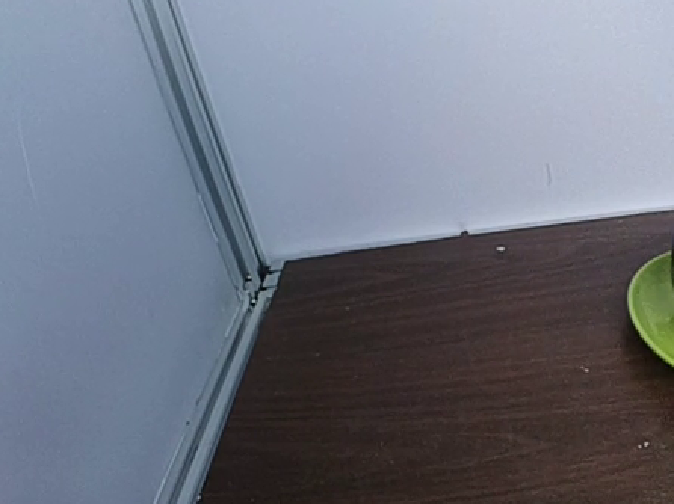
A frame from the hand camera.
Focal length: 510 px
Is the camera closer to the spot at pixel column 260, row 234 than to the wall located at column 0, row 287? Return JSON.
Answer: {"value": false}
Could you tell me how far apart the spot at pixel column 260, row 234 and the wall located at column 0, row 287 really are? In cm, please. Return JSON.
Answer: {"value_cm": 32.2}
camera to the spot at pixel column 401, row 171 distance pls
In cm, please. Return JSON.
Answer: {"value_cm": 47.4}
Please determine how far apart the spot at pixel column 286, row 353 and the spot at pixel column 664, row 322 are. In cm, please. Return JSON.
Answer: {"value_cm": 27.1}
